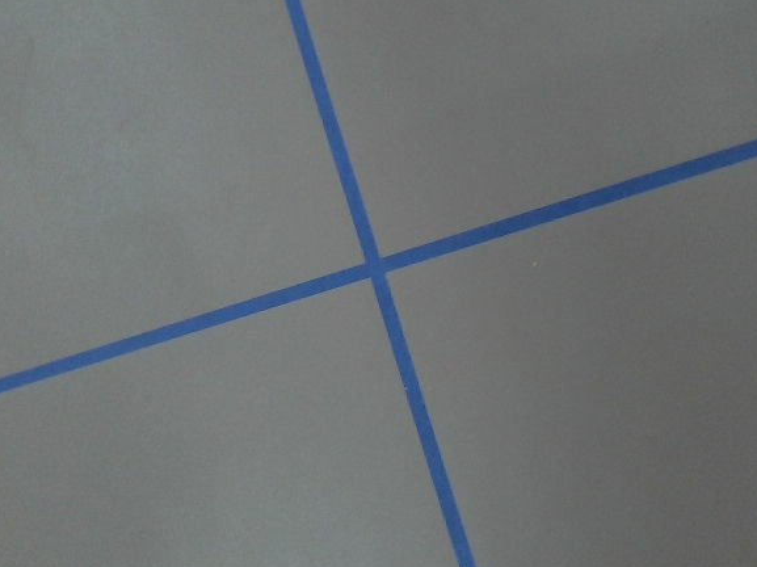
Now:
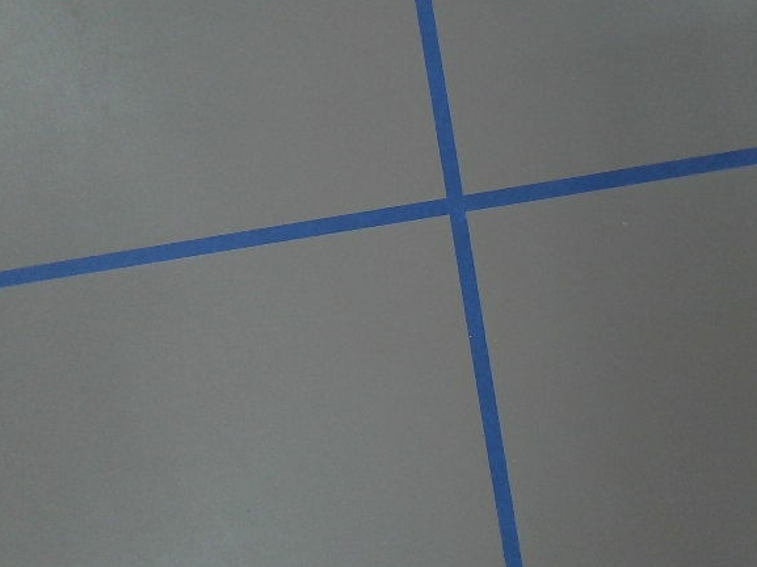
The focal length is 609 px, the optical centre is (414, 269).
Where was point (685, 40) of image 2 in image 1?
[566, 81]
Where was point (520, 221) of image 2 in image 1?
[436, 274]
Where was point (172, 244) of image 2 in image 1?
[130, 338]
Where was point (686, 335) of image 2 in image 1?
[610, 362]
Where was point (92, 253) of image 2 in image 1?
[64, 356]
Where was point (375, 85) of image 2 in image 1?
[288, 169]
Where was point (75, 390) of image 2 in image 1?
[65, 480]
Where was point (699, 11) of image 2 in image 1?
[576, 52]
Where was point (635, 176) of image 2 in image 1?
[538, 217]
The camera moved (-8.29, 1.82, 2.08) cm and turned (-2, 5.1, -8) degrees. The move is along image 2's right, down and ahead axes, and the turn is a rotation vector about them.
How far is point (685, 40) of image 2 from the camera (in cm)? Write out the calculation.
In image 1: (566, 81)
Lens distortion: small
Corrected for the turn = (566, 81) rotated by (2, -5.1, 8) degrees = (537, 81)
Shift in x = 537 - 685 = -148 px
Pixels from centre = 537 - 414 = 123 px
Depth = (focal length * move right - pixels from centre * move ahead) / shift = (609 * (-8.29) - 123 * 2.08) / (-148) = (-5048.61 - 255.84) / (-148) = -5304.45 / (-148) = 35.8 cm
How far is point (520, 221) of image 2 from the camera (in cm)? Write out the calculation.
In image 1: (436, 274)
Lens distortion: small
Corrected for the turn = (436, 274) rotated by (2, -5.1, 8) degrees = (382, 252)
Shift in x = 382 - 520 = -138 px
Pixels from centre = 382 - 414 = -32 px
Depth = (focal length * move right - pixels from centre * move ahead) / shift = (609 * (-8.29) - (-32) * 2.08) / (-138) = (-5048.61 - (-66.56)) / (-138) = -4982.05 / (-138) = 36.1 cm
